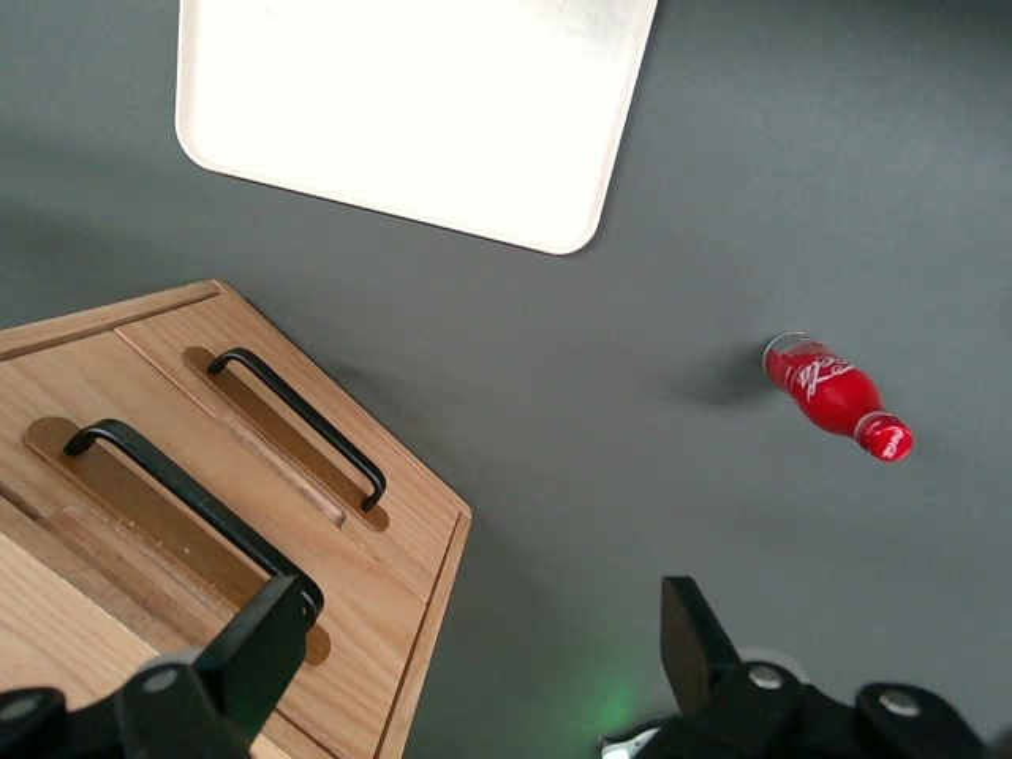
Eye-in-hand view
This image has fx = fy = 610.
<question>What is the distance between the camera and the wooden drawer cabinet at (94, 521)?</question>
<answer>About 31.7 centimetres from the camera.</answer>
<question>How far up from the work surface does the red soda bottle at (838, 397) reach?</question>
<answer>Its top is 18.8 centimetres up.</answer>
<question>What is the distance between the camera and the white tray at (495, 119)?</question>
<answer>Depth: 51.9 centimetres.</answer>
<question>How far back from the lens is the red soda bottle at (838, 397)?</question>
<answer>About 43.7 centimetres.</answer>
